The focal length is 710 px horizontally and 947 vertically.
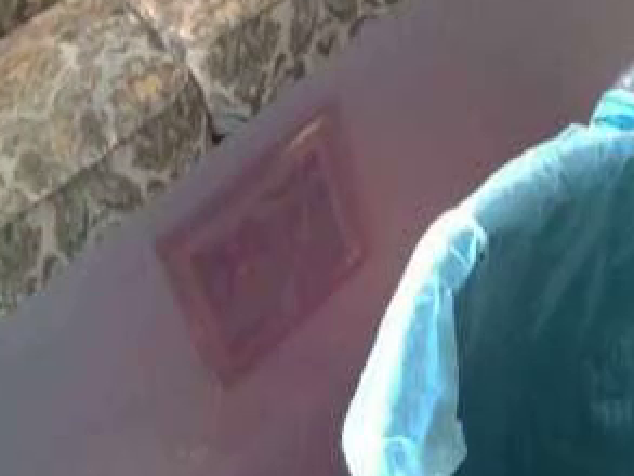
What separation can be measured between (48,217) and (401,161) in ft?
2.431

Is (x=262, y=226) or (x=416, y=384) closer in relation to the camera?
(x=416, y=384)

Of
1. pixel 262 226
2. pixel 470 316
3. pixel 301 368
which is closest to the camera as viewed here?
pixel 470 316

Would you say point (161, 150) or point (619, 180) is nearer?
point (619, 180)

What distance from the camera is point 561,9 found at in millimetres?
1040

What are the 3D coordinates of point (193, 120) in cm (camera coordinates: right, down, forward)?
(-24.8, -17.8, 143.9)

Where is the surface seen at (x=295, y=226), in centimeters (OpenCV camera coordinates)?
(-2.7, -1.1, 91.7)

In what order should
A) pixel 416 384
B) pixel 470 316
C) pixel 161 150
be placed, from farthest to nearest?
pixel 161 150, pixel 470 316, pixel 416 384

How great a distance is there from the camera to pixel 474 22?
1094mm

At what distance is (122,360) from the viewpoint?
0.861 m

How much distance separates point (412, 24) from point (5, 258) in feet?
2.650

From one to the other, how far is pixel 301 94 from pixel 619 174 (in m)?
0.906

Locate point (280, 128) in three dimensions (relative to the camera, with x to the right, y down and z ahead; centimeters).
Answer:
(-5.5, -12.4, 107.4)

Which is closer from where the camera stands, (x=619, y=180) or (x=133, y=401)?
(x=619, y=180)

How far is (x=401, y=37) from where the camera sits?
113.6cm

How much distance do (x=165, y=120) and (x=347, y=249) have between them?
0.671m

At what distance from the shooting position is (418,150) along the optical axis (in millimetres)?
935

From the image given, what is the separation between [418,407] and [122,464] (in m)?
0.640

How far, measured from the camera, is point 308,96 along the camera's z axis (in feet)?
3.608

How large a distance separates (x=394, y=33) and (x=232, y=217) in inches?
14.64

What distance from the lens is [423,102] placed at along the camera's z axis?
1.000 meters

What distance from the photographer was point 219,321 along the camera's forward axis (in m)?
0.852

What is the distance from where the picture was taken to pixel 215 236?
958mm
